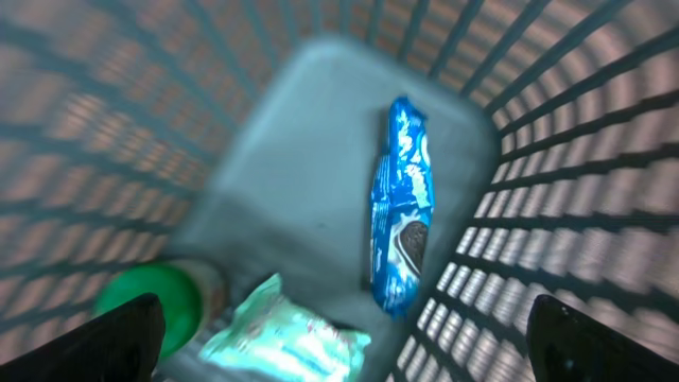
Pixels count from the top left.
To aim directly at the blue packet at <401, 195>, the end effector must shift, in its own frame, down.
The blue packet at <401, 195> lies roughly 8.5 inches from the fingertips.
